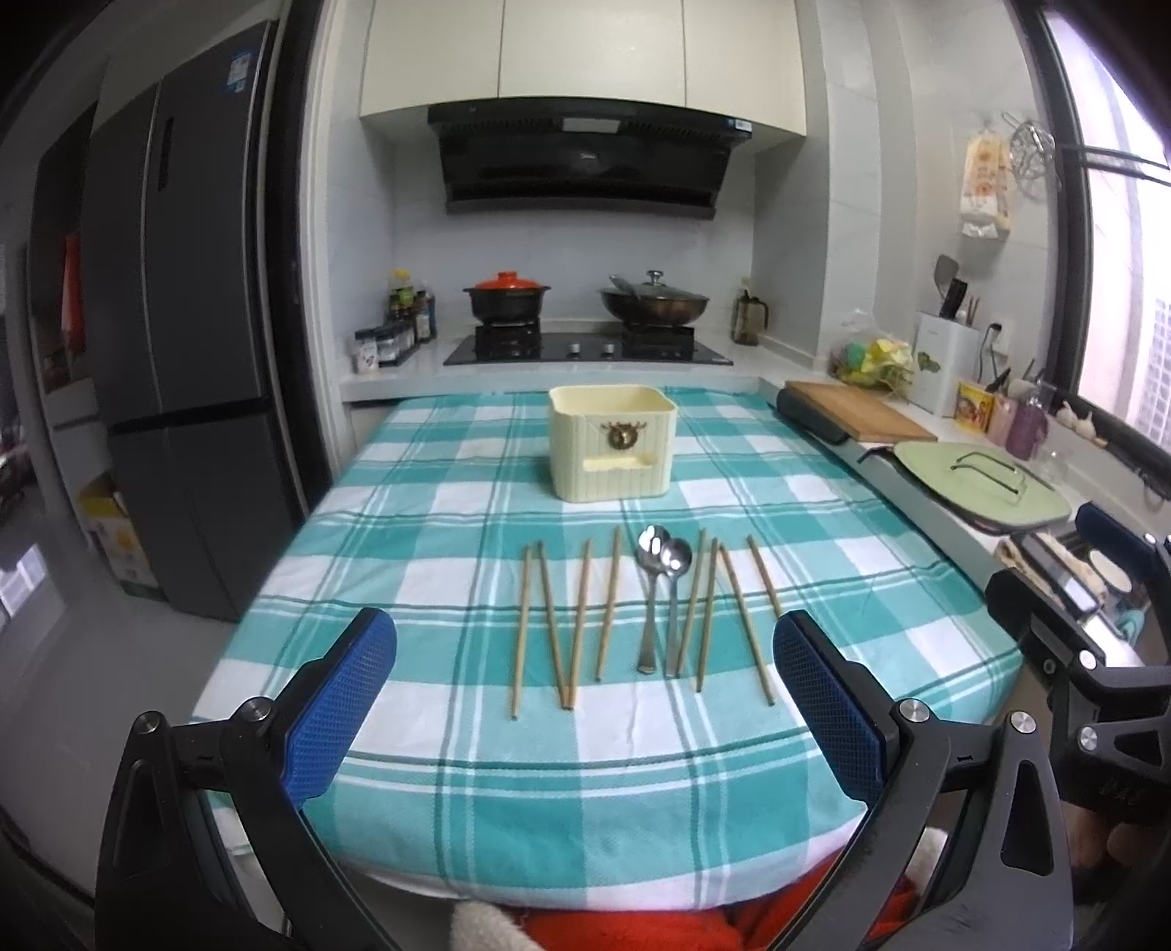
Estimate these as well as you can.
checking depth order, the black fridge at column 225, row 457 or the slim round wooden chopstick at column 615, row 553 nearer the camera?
The slim round wooden chopstick
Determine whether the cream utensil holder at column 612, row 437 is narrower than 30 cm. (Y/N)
Y
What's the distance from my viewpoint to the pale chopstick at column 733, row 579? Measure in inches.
Roughly 18 in
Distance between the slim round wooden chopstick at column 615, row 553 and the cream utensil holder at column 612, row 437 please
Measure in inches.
Roughly 6 in
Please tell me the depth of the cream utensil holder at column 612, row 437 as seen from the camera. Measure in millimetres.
Roughly 552 mm
